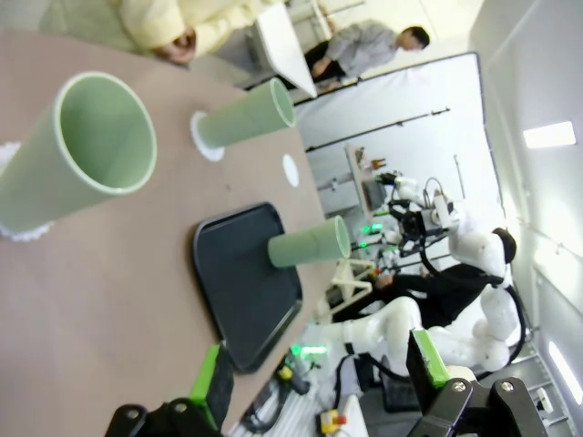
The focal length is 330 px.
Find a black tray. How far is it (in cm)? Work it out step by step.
Pixel: (251, 296)
Edges: (228, 216), (270, 350)
Apparent size = √((270 − 228)² + (350 − 216)²) = 140 px
True size ≈ 26.1 cm
Distance from the camera = focal length × true size ÷ apparent size = 330 × 26.1 ÷ 140 = 61.5 cm
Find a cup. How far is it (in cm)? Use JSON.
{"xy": [87, 154], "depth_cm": 23.5}
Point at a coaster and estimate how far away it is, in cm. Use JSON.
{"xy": [213, 154], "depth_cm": 59.5}
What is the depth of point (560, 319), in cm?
270.4
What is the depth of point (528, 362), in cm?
306.2
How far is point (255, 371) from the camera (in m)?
0.519
